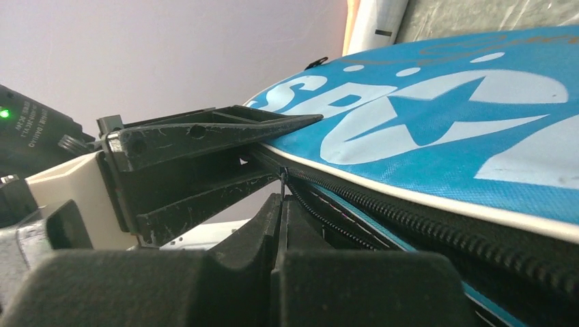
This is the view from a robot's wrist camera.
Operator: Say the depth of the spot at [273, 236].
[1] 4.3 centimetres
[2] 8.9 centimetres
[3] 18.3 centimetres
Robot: 2
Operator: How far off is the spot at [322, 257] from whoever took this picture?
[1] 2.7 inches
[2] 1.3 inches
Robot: 2
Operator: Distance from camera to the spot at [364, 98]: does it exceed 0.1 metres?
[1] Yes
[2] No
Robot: 1
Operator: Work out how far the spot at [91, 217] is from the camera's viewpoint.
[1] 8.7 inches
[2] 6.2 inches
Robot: 2
